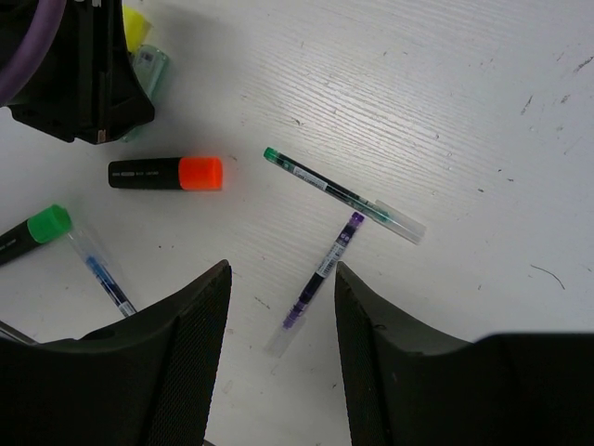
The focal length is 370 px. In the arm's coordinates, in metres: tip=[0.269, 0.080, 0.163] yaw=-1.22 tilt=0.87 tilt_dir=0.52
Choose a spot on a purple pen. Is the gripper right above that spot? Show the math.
Purple pen: at (288, 330)
Where the gripper would land: (327, 242)
Error right in the image: about -0.033 m
Error up in the image: about -0.075 m
Image right, in the arm's axes = (cos(yaw), sin(yaw)) = (cos(-1.22), sin(-1.22)) = (0.344, -0.939)
Image up, in the arm's axes = (-sin(yaw), cos(yaw)) = (0.939, 0.344)
Move = error right * image right + error up * image up = -0.033 * (0.344, -0.939) + (-0.075) * (0.939, 0.344) = (-0.082, 0.005) m
Target = tip + move = (0.269, 0.080) + (-0.082, 0.005) = (0.187, 0.085) m
Length of the move = sqrt((-0.082)^2 + 0.005^2) = 0.082 m
Lined up (within 0.02 m)? 0.082 >= 0.02, so no
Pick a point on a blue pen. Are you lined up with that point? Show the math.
Blue pen: at (81, 242)
Where the gripper would land: (327, 242)
Error right in the image: about -0.234 m
Error up in the image: about -0.004 m
Image right, in the arm's axes = (cos(yaw), sin(yaw)) = (cos(-1.22), sin(-1.22)) = (0.344, -0.939)
Image up, in the arm's axes = (-sin(yaw), cos(yaw)) = (0.939, 0.344)
Move = error right * image right + error up * image up = -0.234 * (0.344, -0.939) + (-0.004) * (0.939, 0.344) = (-0.084, 0.218) m
Target = tip + move = (0.269, 0.080) + (-0.084, 0.218) = (0.185, 0.298) m
Length of the move = sqrt((-0.084)^2 + 0.218^2) = 0.234 m
Lined up (within 0.02 m)? 0.234 >= 0.02, so no
